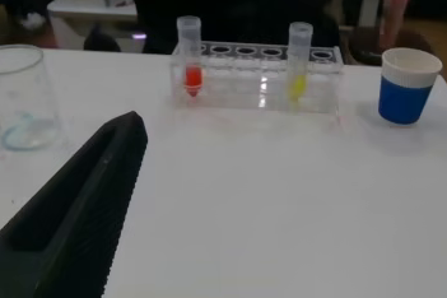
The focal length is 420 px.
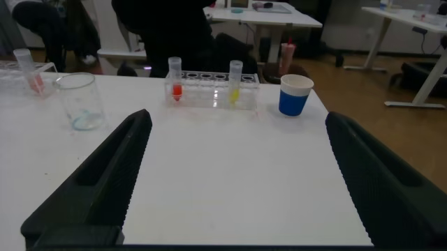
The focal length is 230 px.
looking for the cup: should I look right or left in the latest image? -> right
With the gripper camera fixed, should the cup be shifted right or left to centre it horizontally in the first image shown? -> left
